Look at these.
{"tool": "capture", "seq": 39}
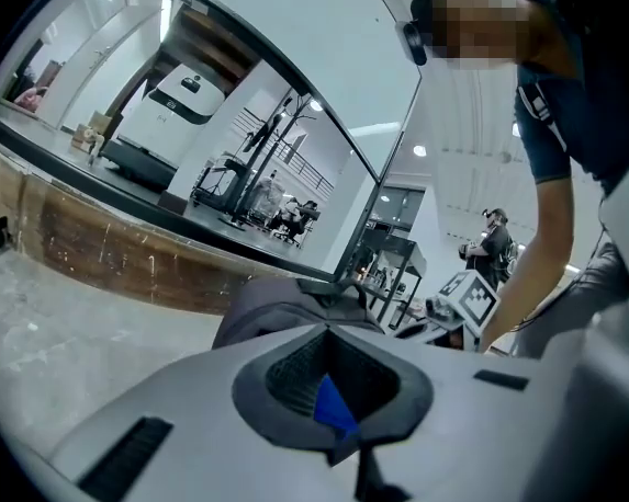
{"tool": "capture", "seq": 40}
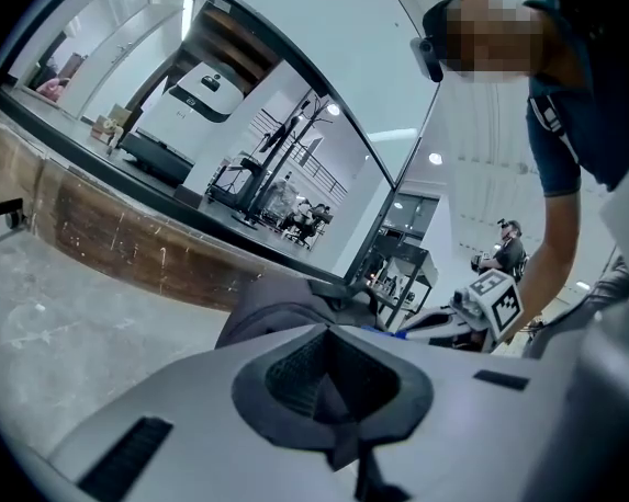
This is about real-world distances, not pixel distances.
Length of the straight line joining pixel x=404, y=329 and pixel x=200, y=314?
0.76 m
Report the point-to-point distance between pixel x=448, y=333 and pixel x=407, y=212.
7.57 m
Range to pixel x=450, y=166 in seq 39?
2.26 m
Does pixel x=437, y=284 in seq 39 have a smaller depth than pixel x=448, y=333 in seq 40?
No
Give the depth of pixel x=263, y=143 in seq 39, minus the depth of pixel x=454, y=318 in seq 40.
1.61 m
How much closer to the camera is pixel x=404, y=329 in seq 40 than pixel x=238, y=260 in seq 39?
0.45 m
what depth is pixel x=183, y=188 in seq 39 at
0.62 m
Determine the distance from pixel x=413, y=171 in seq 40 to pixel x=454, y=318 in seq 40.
7.25 m
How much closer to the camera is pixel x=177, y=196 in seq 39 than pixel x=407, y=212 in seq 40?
5.84 m
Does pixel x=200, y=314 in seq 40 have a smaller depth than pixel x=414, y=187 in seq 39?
Yes
